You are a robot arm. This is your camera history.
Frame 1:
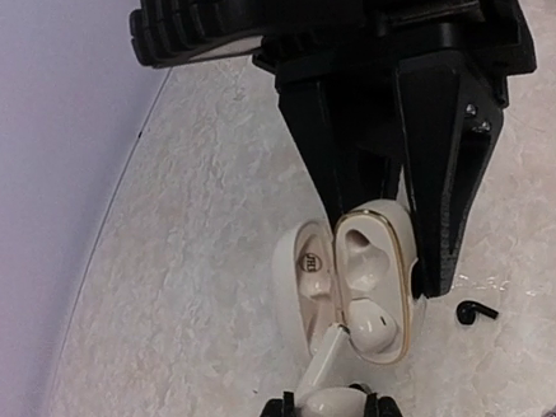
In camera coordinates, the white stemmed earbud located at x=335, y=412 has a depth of 8.8 centimeters.
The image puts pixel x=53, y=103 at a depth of 67.5 centimeters.
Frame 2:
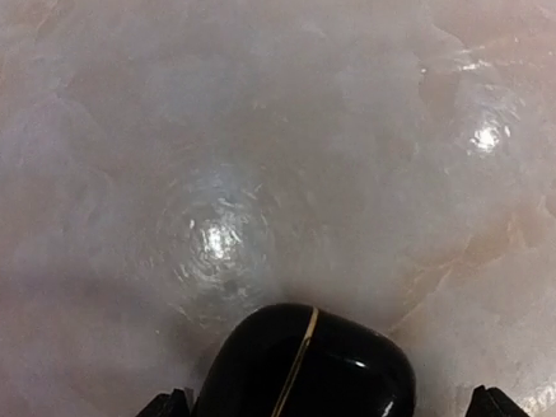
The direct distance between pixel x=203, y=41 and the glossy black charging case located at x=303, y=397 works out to 9.7 centimeters.
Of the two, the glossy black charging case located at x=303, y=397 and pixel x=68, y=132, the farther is pixel x=68, y=132.
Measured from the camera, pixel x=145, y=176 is 11.3 centimeters away.
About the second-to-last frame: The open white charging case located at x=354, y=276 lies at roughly 13.9 centimeters from the camera.
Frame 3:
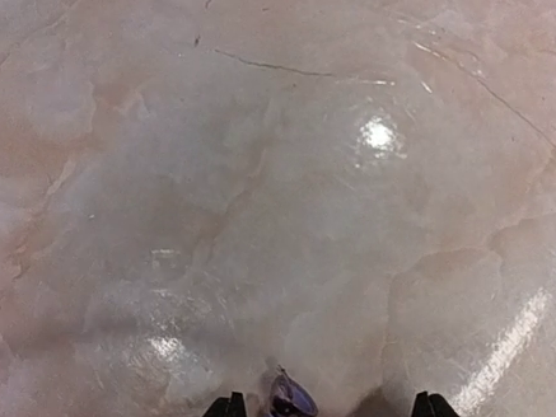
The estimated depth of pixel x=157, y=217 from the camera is 11.9 centimeters.
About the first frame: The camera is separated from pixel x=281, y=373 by 39.1 centimeters.
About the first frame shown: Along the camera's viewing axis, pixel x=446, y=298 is 32.9 centimeters out.
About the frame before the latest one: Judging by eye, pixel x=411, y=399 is 8.8 centimeters from the camera.
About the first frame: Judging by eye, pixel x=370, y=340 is 13.3 centimeters from the camera.
